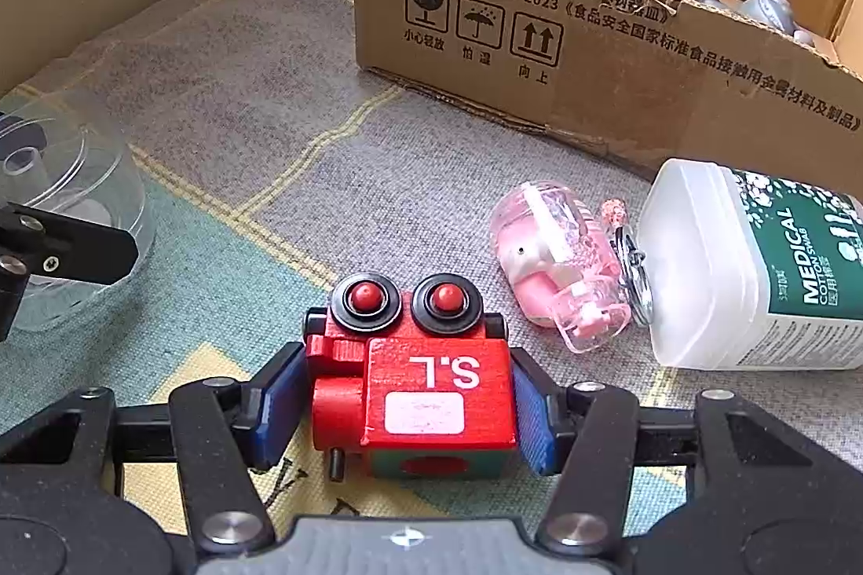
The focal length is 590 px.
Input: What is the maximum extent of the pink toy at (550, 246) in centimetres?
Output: 5.4 cm
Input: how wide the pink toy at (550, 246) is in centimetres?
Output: 3.2 cm
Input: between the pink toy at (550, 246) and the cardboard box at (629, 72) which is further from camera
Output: The cardboard box
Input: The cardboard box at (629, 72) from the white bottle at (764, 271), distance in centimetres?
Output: 9.3 cm
